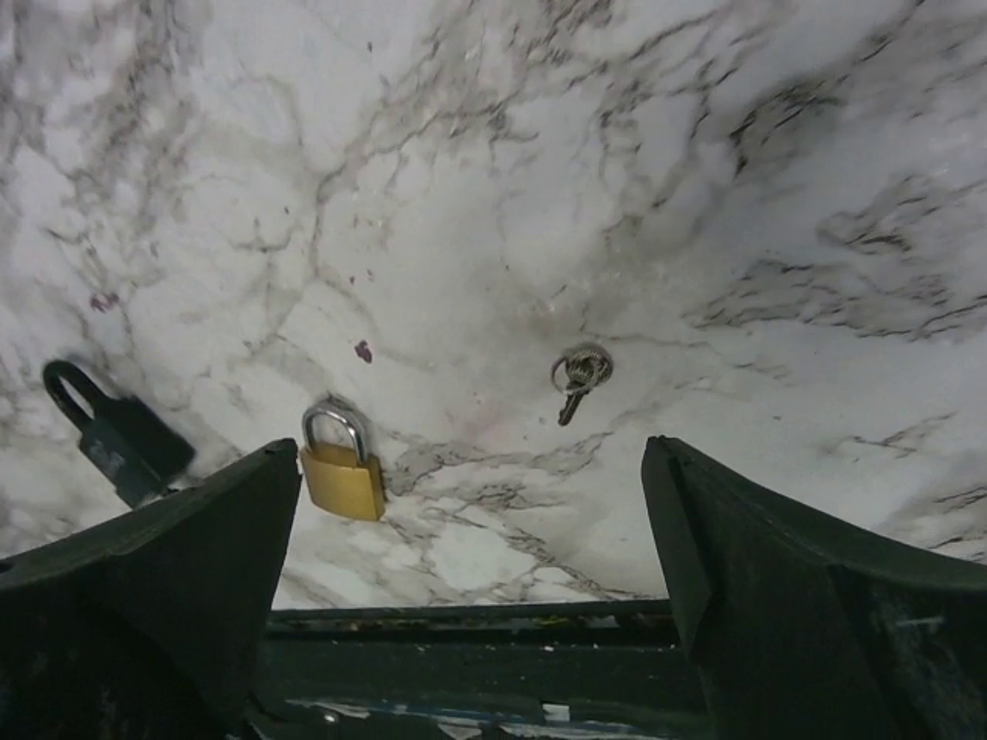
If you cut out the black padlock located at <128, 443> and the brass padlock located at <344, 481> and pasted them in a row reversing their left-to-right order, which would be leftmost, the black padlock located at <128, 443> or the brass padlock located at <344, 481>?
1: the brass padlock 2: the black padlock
1
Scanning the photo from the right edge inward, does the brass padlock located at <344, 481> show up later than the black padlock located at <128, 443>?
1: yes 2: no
2
